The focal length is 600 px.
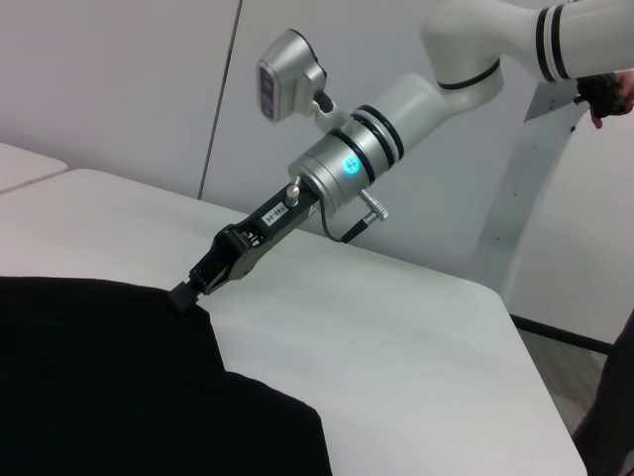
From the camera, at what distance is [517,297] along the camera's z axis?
87.62 inches

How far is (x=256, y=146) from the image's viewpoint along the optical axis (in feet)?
2.581

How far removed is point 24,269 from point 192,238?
196 millimetres

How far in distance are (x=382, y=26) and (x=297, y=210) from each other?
372mm

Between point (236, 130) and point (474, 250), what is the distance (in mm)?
347

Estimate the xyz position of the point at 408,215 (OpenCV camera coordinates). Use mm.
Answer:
(128, -34, 787)

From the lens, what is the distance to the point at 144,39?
0.757 metres

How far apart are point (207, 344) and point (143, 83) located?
0.454m

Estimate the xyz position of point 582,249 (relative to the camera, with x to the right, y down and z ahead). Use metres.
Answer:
(0.957, 0.028, 2.137)

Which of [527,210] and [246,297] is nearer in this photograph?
[246,297]

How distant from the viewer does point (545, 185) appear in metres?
1.982

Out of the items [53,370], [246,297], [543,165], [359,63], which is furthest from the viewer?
[543,165]

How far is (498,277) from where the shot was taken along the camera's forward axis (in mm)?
2099

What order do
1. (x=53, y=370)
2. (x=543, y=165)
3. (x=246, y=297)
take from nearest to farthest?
(x=53, y=370), (x=246, y=297), (x=543, y=165)

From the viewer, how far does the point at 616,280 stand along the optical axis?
217.0cm

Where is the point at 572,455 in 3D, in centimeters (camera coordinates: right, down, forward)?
(19.0, 15.6, 44.2)

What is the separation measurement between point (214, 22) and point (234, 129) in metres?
0.130

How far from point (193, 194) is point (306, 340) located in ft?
1.247

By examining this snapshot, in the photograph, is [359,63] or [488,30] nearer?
[488,30]

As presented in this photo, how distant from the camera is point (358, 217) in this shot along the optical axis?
31.40 inches

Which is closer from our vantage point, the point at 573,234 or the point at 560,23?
the point at 560,23

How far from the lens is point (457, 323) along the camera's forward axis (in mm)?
621

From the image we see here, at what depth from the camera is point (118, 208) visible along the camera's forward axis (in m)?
0.679
